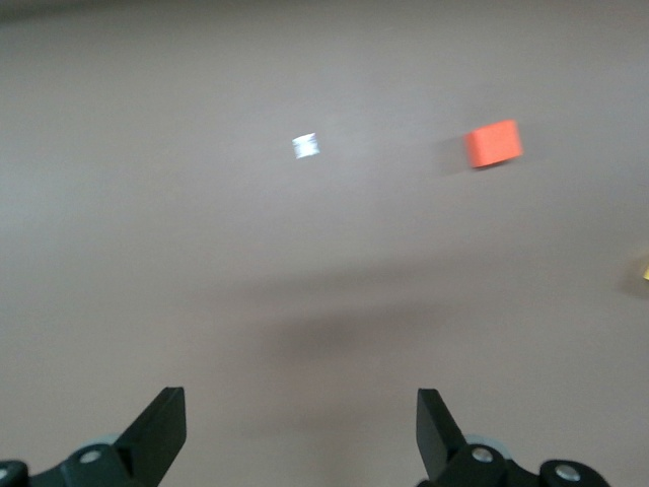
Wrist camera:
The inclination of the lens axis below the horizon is 83 deg.
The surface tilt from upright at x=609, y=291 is 90 deg.
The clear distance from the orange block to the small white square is 20.3 centimeters.
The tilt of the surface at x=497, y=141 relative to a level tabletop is 2 deg.
